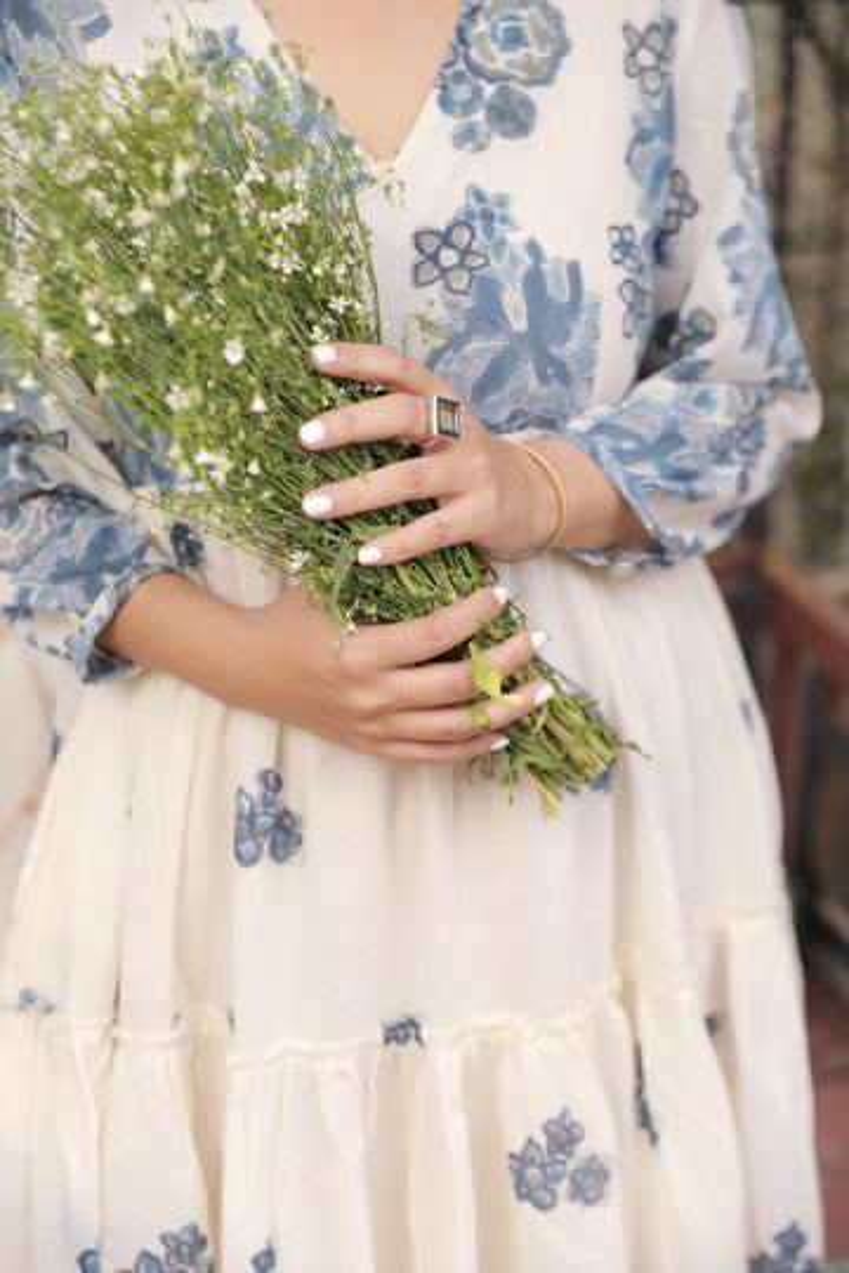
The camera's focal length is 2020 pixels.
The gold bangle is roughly 5 cm across.
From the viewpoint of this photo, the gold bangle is 97 cm away.
